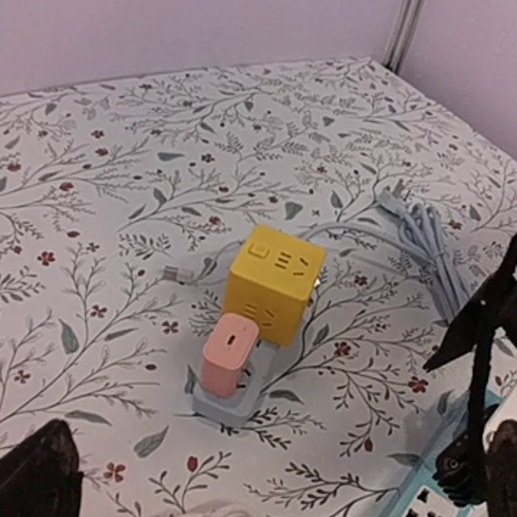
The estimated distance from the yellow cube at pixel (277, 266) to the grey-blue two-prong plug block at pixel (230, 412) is 10.9 cm.
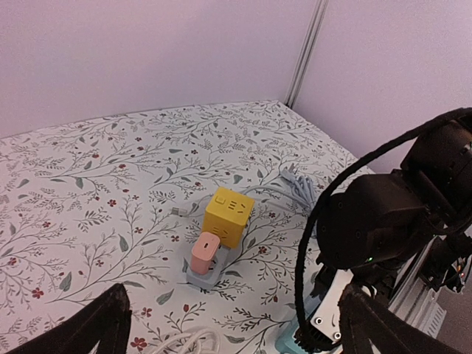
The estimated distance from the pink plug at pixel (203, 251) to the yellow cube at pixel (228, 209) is 7.1 cm.
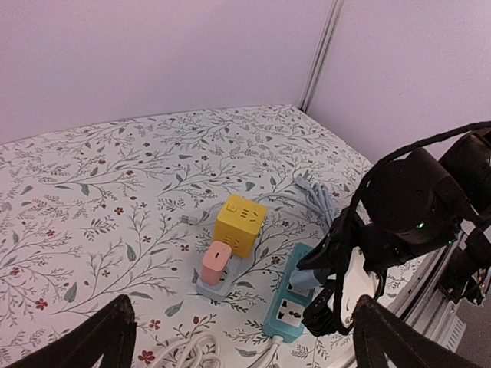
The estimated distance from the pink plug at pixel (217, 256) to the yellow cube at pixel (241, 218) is 6.3 cm.
